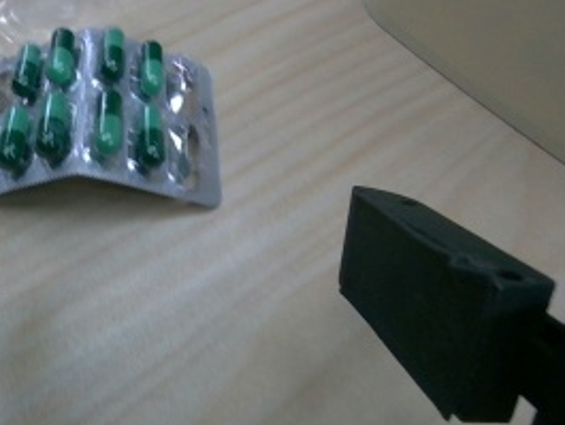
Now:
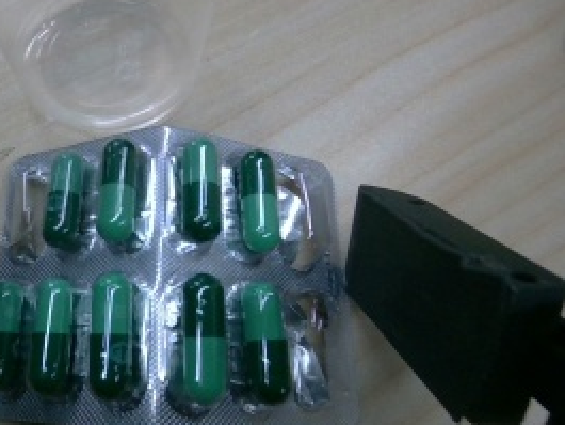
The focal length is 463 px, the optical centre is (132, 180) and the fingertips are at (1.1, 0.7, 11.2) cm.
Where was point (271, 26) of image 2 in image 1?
out of view
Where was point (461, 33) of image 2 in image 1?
out of view
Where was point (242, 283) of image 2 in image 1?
[136, 100]
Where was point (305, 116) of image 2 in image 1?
[187, 38]
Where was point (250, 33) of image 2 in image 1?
out of view
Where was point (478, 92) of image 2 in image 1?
[304, 24]
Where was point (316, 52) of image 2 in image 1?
[198, 2]
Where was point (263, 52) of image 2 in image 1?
[161, 2]
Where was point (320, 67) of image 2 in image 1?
[200, 10]
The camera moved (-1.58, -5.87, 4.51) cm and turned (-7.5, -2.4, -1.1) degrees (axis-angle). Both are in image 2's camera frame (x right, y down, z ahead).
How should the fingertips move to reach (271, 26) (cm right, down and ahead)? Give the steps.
In image 1: out of view, so can't triangulate
Estimated depth ≈ 13.1 cm
Right of the camera = (x - centre x) · depth / focal length = (271 - 132) · 13.1 / 463 = 3.9 cm
Down from the camera = (y - centre y) · depth / focal length = (26 - 180) · 13.1 / 463 = -4.4 cm
Offset = (right, down, depth) - fingertips = (3.9, -4.4, 13.1) - (1.1, 0.7, 11.2) = (2.8, -5.1, 1.9) cm
Would the fingertips close on that exact spot? no
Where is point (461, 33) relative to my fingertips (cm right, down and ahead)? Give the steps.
In image 1: out of view, so can't triangulate
Estimated depth ≈ 12.9 cm
Right of the camera ≈ 9.3 cm
Down from the camera ≈ -4.2 cm
Offset = (right, down, depth) - fingertips = (9.3, -4.2, 12.9) - (1.1, 0.7, 11.2) = (8.2, -4.9, 1.7) cm
Would the fingertips close on that exact spot? no
